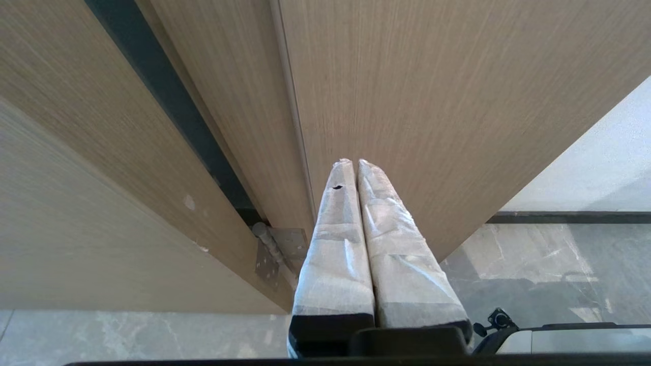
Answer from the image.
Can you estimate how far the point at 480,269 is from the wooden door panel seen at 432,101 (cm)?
Around 62.7 cm.
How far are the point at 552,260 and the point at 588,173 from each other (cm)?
~22.9 cm
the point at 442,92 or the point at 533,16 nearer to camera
The point at 533,16 is closer.
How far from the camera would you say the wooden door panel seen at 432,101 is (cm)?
18.8 cm or so.
